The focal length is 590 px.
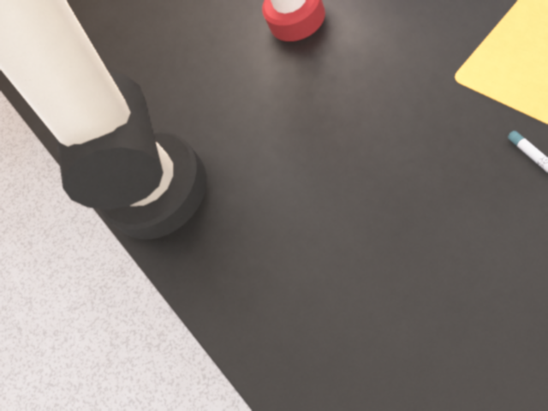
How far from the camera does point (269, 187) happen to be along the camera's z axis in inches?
24.55

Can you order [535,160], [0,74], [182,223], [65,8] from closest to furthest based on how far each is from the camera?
[65,8], [535,160], [182,223], [0,74]

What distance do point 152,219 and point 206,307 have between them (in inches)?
4.25

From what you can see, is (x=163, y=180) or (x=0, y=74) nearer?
(x=163, y=180)

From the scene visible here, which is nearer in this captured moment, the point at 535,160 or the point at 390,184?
the point at 535,160

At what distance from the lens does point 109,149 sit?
51.3 cm

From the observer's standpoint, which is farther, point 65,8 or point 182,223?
point 182,223

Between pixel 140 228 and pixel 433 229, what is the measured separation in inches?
11.62

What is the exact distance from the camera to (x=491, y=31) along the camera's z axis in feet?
2.04

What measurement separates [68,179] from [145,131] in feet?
0.27

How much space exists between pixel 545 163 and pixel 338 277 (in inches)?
8.42

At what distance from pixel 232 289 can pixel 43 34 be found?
0.29 metres

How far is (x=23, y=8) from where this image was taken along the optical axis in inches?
15.83

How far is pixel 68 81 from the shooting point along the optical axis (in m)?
0.46

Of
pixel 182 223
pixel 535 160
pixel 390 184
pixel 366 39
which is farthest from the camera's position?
pixel 366 39

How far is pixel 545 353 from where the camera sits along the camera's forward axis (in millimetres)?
471

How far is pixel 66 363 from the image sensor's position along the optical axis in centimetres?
137.3

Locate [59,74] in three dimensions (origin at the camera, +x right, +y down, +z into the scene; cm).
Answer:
(-16.6, -10.1, 45.3)

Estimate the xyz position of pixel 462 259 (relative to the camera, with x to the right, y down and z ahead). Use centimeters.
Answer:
(16.9, 4.9, 52.5)

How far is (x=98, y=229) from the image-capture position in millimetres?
1523

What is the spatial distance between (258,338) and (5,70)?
1.032 ft

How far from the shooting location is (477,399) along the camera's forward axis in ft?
1.54

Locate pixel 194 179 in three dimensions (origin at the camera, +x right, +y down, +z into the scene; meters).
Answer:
(-0.084, -0.028, 0.620)
